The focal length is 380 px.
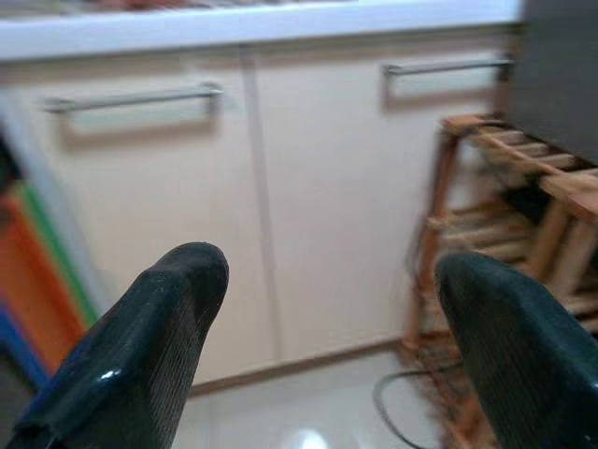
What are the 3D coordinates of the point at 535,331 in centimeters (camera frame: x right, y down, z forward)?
(4.0, 1.8, 6.5)

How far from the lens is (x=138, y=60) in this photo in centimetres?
45.0

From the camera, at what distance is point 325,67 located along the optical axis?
0.515 meters

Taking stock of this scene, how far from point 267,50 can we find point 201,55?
0.084 m

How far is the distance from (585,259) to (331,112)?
1.199 feet

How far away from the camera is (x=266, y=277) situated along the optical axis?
71.6 centimetres

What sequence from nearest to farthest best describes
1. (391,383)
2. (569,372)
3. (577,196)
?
(569,372) → (577,196) → (391,383)

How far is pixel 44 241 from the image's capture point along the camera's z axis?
51.8 cm

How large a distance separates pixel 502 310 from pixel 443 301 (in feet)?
0.090

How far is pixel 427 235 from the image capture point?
714mm

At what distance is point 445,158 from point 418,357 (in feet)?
1.738

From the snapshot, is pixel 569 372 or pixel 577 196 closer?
pixel 569 372

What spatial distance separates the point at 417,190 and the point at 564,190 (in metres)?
0.281

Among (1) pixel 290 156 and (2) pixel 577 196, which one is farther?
(1) pixel 290 156

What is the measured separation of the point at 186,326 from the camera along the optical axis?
76 millimetres

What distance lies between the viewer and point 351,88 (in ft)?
1.770

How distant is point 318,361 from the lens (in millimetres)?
933

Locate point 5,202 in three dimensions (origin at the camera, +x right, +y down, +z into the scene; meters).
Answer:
(-0.368, -0.029, 0.468)

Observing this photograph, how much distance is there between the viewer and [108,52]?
43.8 centimetres

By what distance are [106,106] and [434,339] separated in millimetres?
792

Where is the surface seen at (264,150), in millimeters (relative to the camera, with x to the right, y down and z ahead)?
(-55, -111, 563)

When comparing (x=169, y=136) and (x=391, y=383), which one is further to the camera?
(x=391, y=383)

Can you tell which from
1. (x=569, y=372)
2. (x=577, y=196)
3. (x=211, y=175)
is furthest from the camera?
(x=211, y=175)
